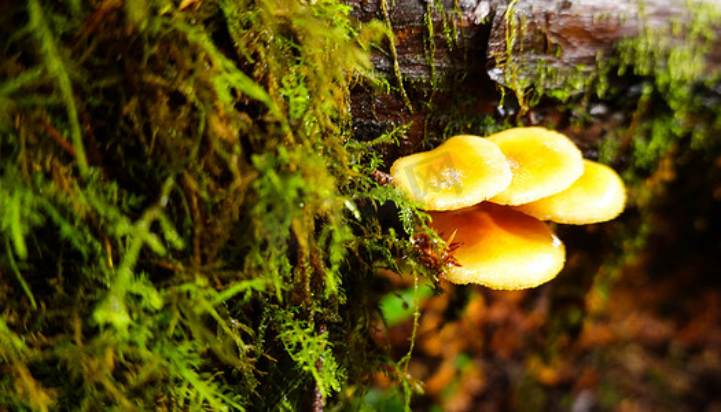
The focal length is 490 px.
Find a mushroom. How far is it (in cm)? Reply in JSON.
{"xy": [500, 247], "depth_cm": 14.6}
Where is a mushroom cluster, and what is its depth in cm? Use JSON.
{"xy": [508, 202], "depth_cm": 14.3}
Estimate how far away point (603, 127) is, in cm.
16.1
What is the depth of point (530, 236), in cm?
15.2
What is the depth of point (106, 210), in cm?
9.9
